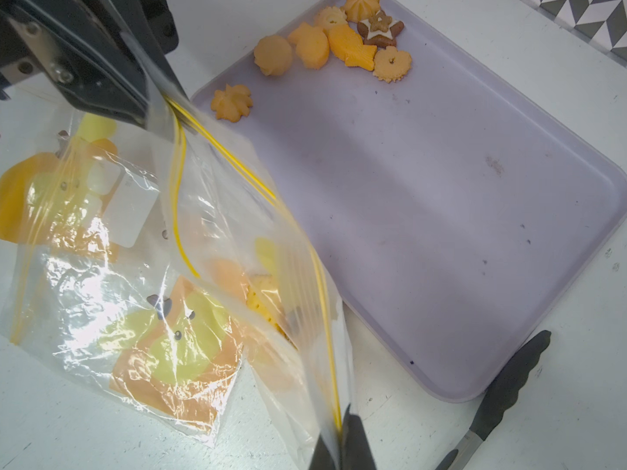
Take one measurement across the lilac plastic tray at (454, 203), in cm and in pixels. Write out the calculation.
Actual span ≈ 34.8 cm
Opposite edges: (281, 77), (553, 303)
Span in pixels = sqrt((553 - 281)^2 + (303 - 77)^2) = 354 px
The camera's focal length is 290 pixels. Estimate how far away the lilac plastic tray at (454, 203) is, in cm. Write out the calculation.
Depth = focal length * actual span / span in pixels = 290 * 34.8 / 354 = 28.5 cm
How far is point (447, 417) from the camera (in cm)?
23.3
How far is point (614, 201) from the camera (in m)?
0.287
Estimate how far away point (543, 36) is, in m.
0.345
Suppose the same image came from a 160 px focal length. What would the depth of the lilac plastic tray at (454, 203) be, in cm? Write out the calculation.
Depth = focal length * actual span / span in pixels = 160 * 34.8 / 354 = 15.7 cm
